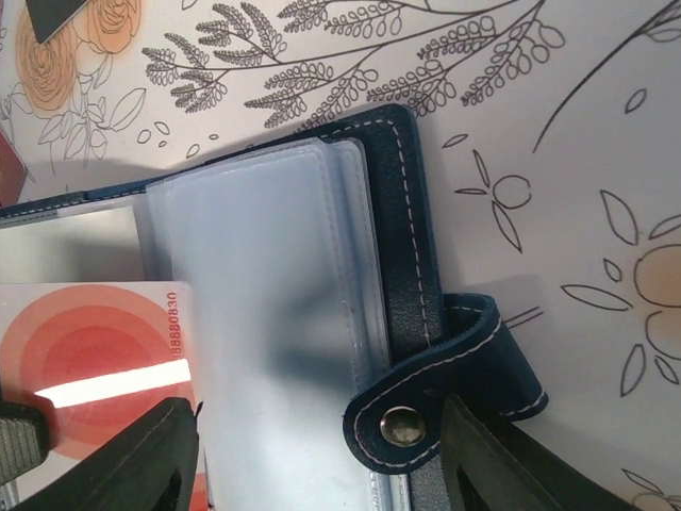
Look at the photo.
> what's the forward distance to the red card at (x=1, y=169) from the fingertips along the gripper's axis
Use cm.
About 11.0 cm, forward only.
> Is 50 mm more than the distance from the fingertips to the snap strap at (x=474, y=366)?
Yes
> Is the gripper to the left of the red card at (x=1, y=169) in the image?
No
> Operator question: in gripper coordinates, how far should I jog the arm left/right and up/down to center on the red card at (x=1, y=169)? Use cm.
Move 13.4 cm left and 2.5 cm up.
